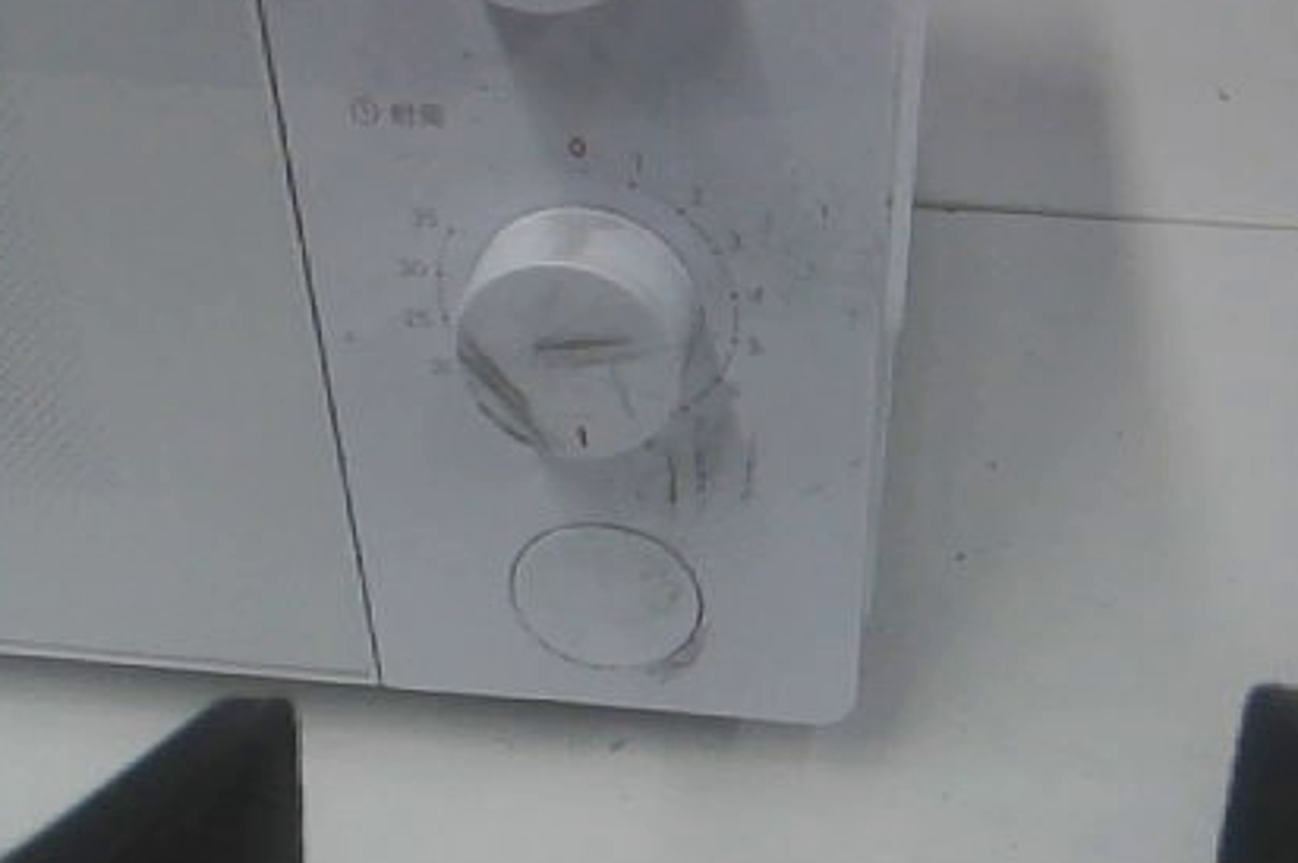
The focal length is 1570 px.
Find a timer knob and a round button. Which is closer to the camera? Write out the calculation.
Timer knob: at (581, 319), depth ≈ 23.3 cm
Round button: at (612, 600), depth ≈ 28.7 cm
Depths: 23.3 < 28.7
Closer: timer knob
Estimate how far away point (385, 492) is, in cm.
27.9
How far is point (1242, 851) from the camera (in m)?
0.118
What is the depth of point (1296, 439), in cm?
41.0
